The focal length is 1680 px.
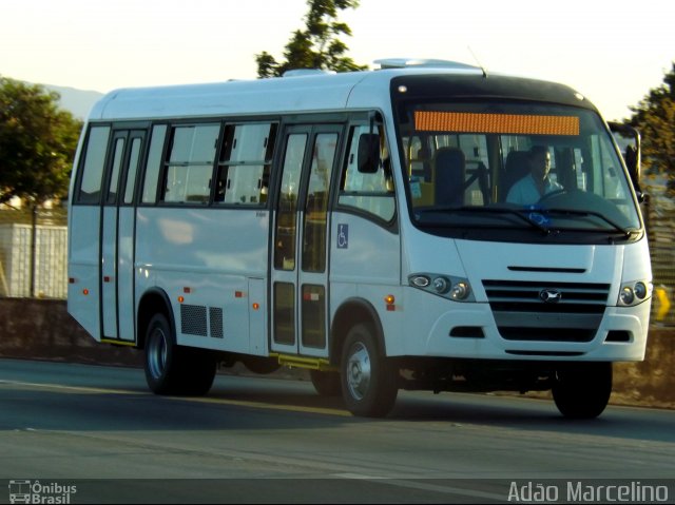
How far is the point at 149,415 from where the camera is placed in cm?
1496

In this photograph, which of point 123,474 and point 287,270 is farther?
point 287,270

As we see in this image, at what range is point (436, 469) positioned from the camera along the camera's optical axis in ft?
35.6

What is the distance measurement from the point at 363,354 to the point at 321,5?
51.2 feet

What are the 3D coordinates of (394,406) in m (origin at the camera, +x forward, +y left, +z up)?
(16.36, -0.56, -1.50)

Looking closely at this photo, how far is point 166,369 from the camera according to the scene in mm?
17906

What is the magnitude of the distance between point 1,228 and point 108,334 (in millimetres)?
9182

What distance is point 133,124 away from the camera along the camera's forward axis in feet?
61.9

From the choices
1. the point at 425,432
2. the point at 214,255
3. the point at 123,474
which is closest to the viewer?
the point at 123,474

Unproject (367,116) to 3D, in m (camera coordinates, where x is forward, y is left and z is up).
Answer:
(14.76, -0.26, 1.19)

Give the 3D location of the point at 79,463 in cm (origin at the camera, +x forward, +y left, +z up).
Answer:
(1122, 172, -141)

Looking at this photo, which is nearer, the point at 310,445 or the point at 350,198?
the point at 310,445

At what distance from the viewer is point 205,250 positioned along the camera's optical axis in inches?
679

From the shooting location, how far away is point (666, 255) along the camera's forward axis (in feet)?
58.6

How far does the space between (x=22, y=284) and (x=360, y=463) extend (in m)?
16.0

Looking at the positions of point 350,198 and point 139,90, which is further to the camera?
point 139,90

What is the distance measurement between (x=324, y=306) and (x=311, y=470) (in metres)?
4.60

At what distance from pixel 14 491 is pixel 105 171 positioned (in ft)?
32.0

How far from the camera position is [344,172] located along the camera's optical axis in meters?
15.0

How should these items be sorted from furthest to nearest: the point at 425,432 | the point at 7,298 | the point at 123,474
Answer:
the point at 7,298 > the point at 425,432 > the point at 123,474

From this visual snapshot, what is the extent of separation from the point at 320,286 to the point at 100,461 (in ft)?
14.2

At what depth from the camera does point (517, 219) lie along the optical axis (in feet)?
46.2

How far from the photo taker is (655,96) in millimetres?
56562
